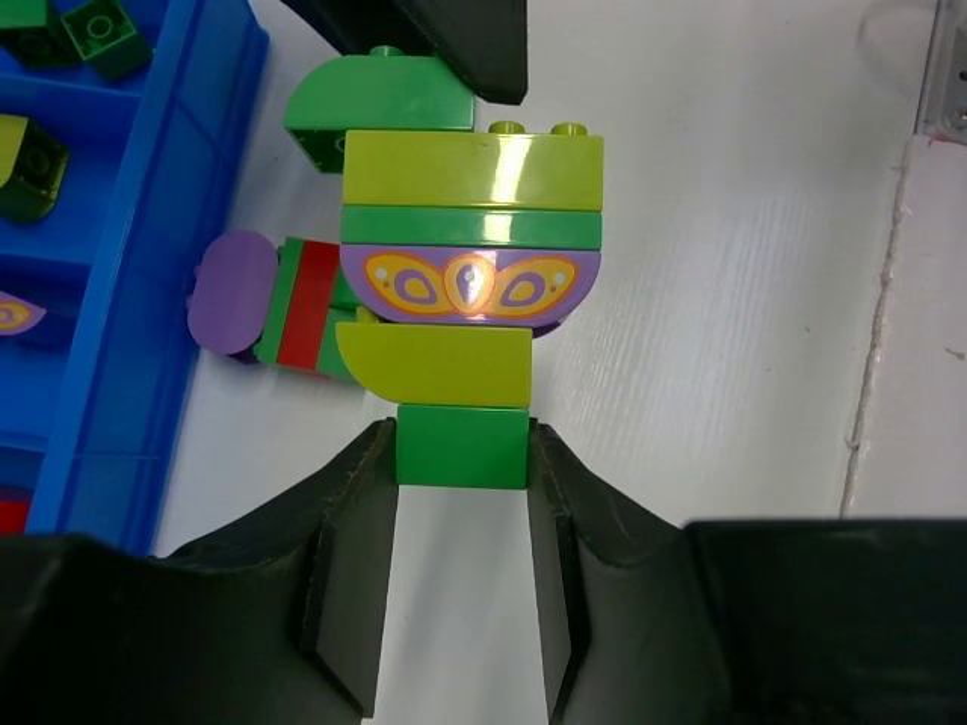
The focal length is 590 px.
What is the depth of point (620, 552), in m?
0.070
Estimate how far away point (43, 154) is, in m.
0.308
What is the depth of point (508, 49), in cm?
14.4
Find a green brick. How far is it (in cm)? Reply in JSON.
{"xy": [455, 446], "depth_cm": 13.9}
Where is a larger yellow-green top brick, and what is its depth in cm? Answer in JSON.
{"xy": [505, 166], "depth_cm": 14.1}
